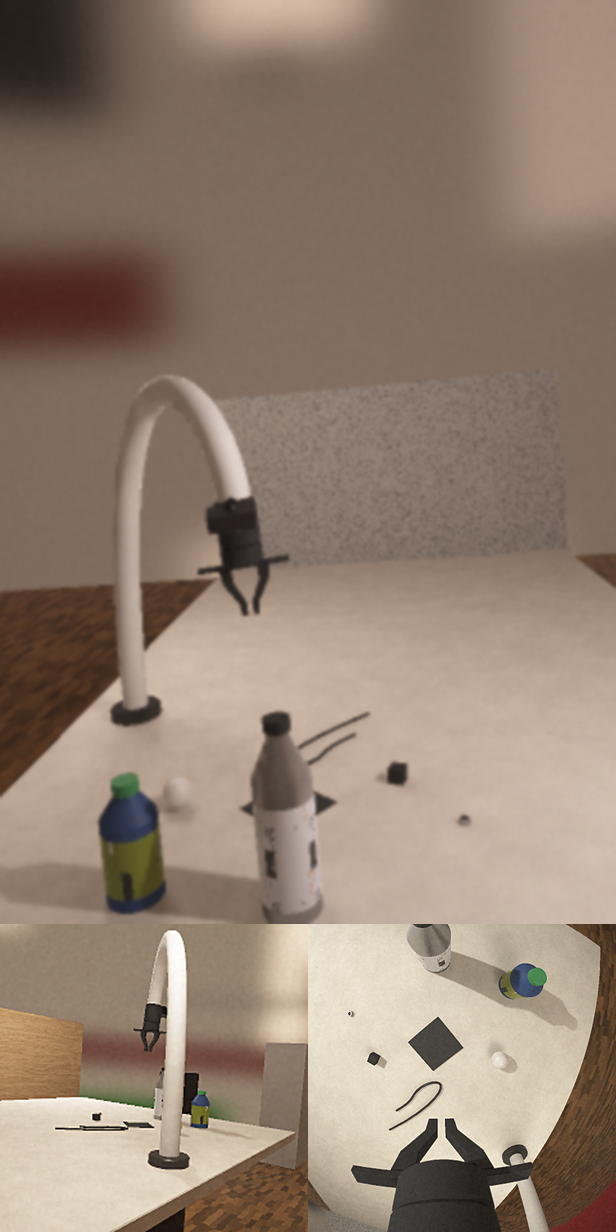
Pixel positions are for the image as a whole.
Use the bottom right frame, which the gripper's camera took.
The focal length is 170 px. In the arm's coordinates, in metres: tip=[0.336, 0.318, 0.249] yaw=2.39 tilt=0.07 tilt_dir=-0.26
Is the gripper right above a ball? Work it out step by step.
Ball: pixel (499, 1059)
Where the gripper would land: (446, 1054)
Error right in the image ≈ 0.115 m
Error up in the image ≈ 0.000 m
Image right, in the arm's axes = (cos(yaw), sin(yaw)) = (cos(2.39), sin(2.39)) = (-0.731, 0.683)
Image up, in the arm's axes = (-sin(yaw), cos(yaw)) = (-0.683, -0.731)
Move = error right × image right + error up × image up = 0.115 × (-0.731, 0.683) + 0.000 × (-0.683, -0.731) = (-0.084, 0.079) m
Goal = tip + move = (0.336, 0.318) + (-0.084, 0.079) = (0.252, 0.397) m
Distance to move = √((-0.084)² + 0.079²) = 0.115 m
Lined up (within 0.02 m)? 0.115 ≥ 0.02, so no
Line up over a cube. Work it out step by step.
Cube: pixel (373, 1058)
Where the gripper would land: (446, 1054)
Error right in the image ≈ -0.173 m
Error up in the image ≈ -0.002 m
Image right, in the arm's axes = (cos(yaw), sin(yaw)) = (cos(2.39), sin(2.39)) = (-0.731, 0.683)
Image up, in the arm's axes = (-sin(yaw), cos(yaw)) = (-0.683, -0.731)
Move = error right × image right + error up × image up = -0.173 × (-0.731, 0.683) + (-0.002) × (-0.683, -0.731) = (0.128, -0.117) m
Goal = tip + move = (0.336, 0.318) + (0.128, -0.117) = (0.464, 0.201) m
Distance to move = √(0.128² + (-0.117)²) = 0.173 m
Lined up already (within 0.02 m)? 0.173 ≥ 0.02, so no
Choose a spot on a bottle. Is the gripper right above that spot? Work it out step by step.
Bottle: pixel (430, 940)
Where the gripper would land: (446, 1054)
Error right in the image ≈ -0.017 m
Error up in the image ≈ 0.198 m
Image right, in the arm's axes = (cos(yaw), sin(yaw)) = (cos(2.39), sin(2.39)) = (-0.731, 0.683)
Image up, in the arm's axes = (-sin(yaw), cos(yaw)) = (-0.683, -0.731)
Move = error right × image right + error up × image up = -0.017 × (-0.731, 0.683) + 0.198 × (-0.683, -0.731) = (-0.123, -0.156) m
Goal = tip + move = (0.336, 0.318) + (-0.123, -0.156) = (0.213, 0.162) m
Distance to move = √((-0.123)² + (-0.156)²) = 0.199 m
Lined up (within 0.02 m)? 0.199 ≥ 0.02, so no
